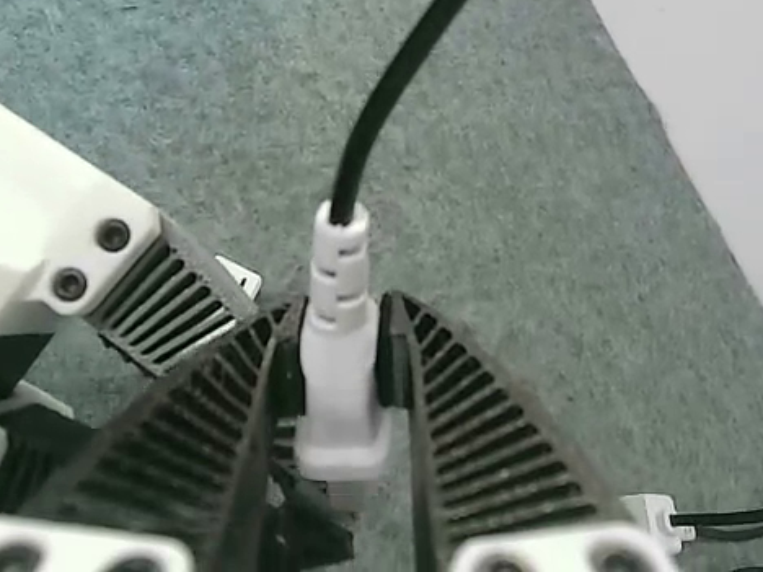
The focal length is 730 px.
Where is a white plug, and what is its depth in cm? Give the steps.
Pixel: (343, 432)
Edges: (300, 340), (375, 344)
Span in the image = √((375 − 300)² + (344 − 340)²) = 75 px
Physical span ≈ 1.2 cm
Distance = focal length × physical span ÷ span in the image = 730 × 1.2 ÷ 75 = 11.7 cm
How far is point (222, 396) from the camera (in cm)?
9.5
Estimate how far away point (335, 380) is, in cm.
11.9
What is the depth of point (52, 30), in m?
0.436
